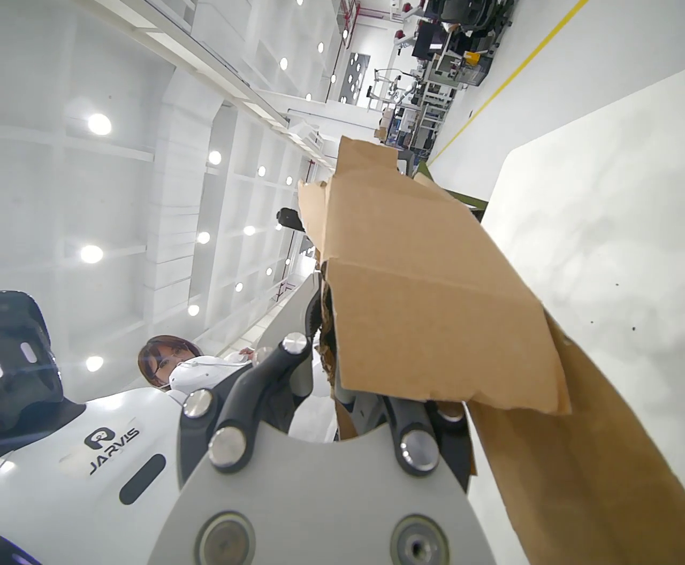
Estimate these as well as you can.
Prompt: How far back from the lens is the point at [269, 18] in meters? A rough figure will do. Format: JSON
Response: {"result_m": 3.8}

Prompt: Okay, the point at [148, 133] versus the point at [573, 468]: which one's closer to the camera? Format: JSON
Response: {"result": "point at [573, 468]"}

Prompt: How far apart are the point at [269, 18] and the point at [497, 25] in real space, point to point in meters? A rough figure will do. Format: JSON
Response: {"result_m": 3.5}

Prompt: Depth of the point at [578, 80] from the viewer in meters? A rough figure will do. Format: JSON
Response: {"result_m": 1.1}

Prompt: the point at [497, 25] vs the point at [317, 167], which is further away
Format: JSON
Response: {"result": "point at [317, 167]"}

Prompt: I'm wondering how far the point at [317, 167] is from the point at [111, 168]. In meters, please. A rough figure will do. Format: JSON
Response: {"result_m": 4.6}

